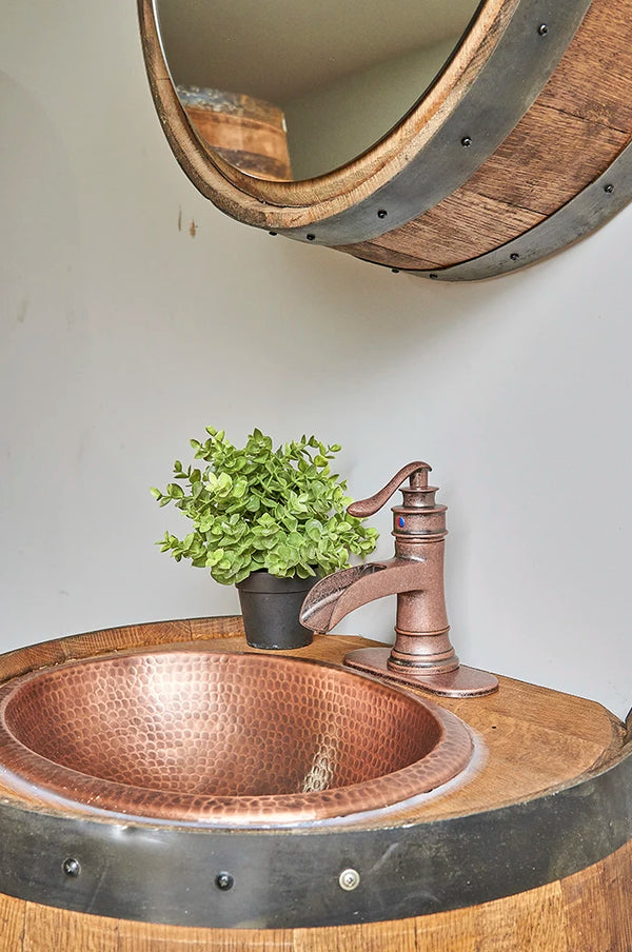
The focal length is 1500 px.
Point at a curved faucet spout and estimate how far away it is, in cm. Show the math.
Position in the image: (359, 590)
Endpoints: (300, 614), (425, 562)
Span in the image = sqrt((425 - 300)^2 + (614 - 562)^2) = 135 px
Physical span: about 10.8 cm
Depth = focal length * physical span / span in the image = 1500 * 10.8 / 135 = 120.0 cm
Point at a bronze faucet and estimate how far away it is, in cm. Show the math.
Position in the image: (412, 592)
Endpoints: (384, 487), (418, 687)
Span in the image = sqrt((418 - 384)^2 + (687 - 487)^2) = 203 px
Physical span: about 16.7 cm
Depth = focal length * physical span / span in the image = 1500 * 16.7 / 203 = 123.4 cm
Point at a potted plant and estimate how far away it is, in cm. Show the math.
Position in the image: (265, 526)
Endpoints: (209, 427), (310, 639)
Span in the image = sqrt((310 - 209)^2 + (639 - 427)^2) = 235 px
Physical span: about 20.7 cm
Depth = focal length * physical span / span in the image = 1500 * 20.7 / 235 = 132.1 cm
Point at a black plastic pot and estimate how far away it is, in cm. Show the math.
Position in the image: (274, 610)
Endpoints: (262, 572), (285, 648)
Span in the image = sqrt((285 - 262)^2 + (648 - 572)^2) = 79 px
Physical span: about 7.0 cm
Depth = focal length * physical span / span in the image = 1500 * 7.0 / 79 = 132.9 cm
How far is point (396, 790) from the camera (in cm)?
99.1
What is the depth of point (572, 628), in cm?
122.1
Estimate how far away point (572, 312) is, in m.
1.209
